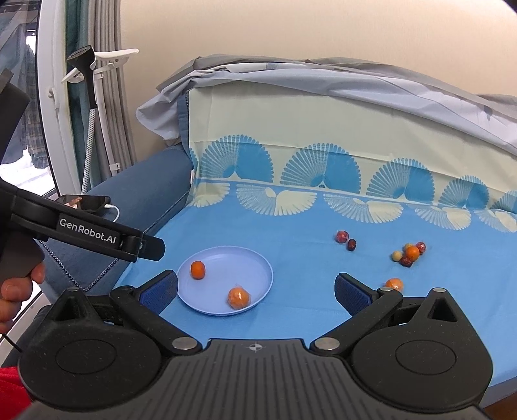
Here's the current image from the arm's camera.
The small orange near [239, 299] is roughly 40 mm across.
The estimated depth of the red fruit near [342, 236] from the camera is 584 mm.
